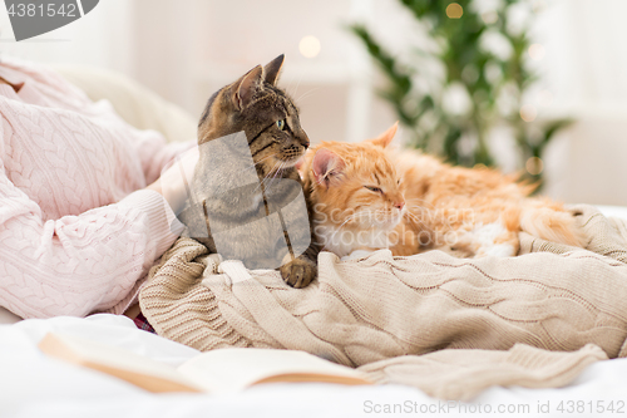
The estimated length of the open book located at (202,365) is 10.1 inches.
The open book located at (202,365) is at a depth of 18.6 inches.
